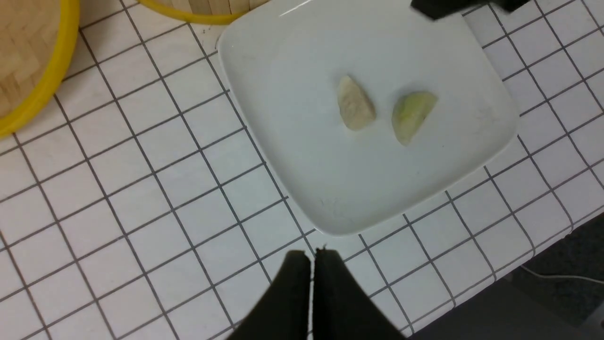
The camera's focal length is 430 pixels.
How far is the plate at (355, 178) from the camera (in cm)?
42.3
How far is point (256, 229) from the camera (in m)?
0.398
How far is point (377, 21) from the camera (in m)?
0.430
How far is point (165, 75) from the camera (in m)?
0.412
